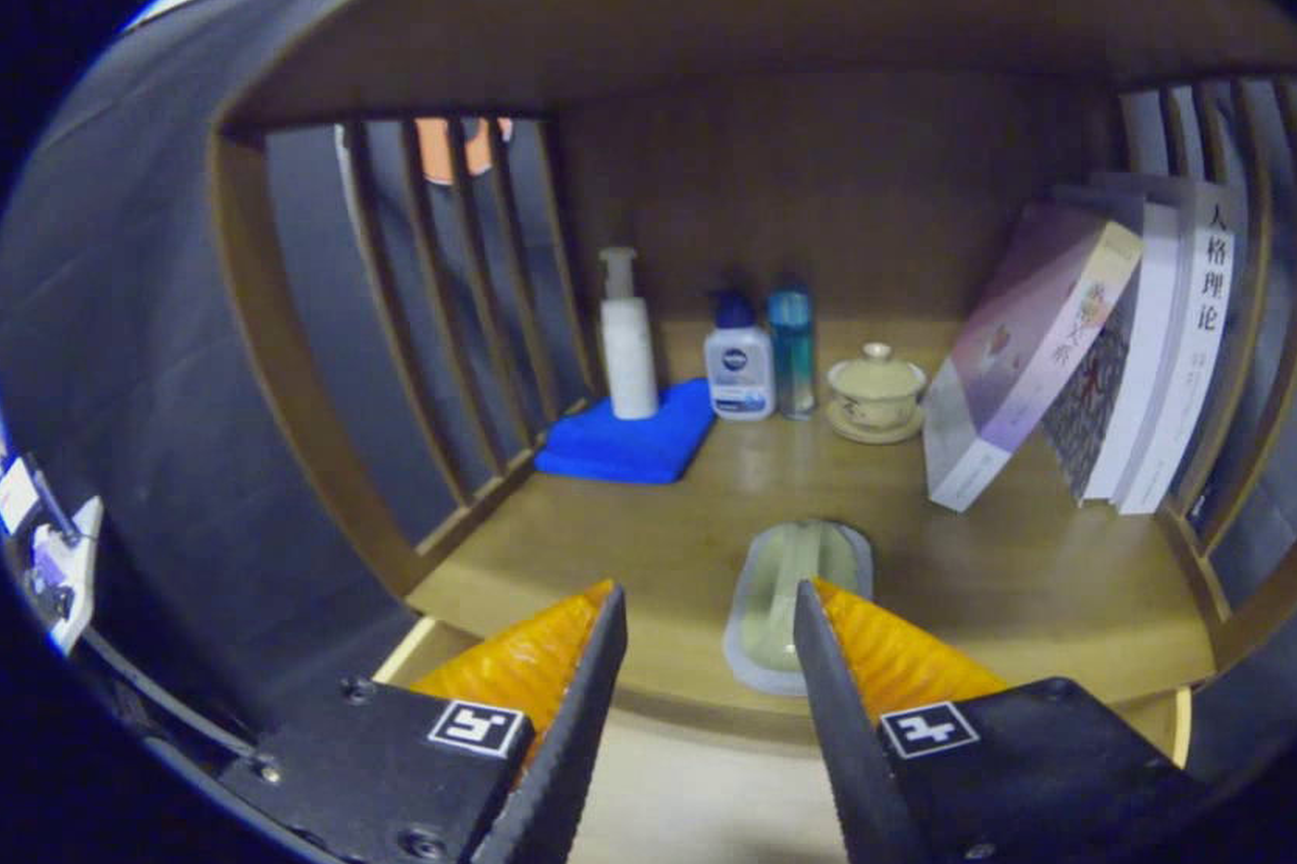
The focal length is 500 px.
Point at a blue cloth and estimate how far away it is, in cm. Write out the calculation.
Pixel: (601, 448)
Opposite edges: (537, 462), (710, 425)
Size in pixels = √((710 - 537)² + (462 - 425)²) = 177 px
Physical size ≈ 16.0 cm
Distance from the camera = focal length · physical size / size in pixels = 500 · 16.0 / 177 = 45.2 cm
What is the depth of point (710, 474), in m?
0.398
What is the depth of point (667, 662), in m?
0.231
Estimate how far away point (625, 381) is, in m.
0.472
